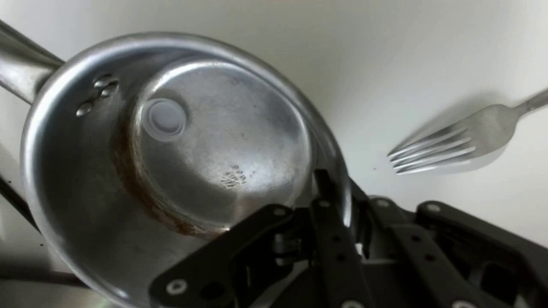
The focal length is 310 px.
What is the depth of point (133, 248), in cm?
20.2
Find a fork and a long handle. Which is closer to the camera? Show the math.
Fork: at (480, 134), depth ≈ 20.0 cm
Long handle: at (29, 64), depth ≈ 13.7 cm
Comparison: 13.7 < 20.0
Closer: long handle
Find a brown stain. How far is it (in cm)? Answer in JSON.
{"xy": [124, 161], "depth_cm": 21.5}
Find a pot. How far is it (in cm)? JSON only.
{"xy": [177, 138], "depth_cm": 22.1}
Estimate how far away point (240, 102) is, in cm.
20.9
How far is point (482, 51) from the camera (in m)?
0.190
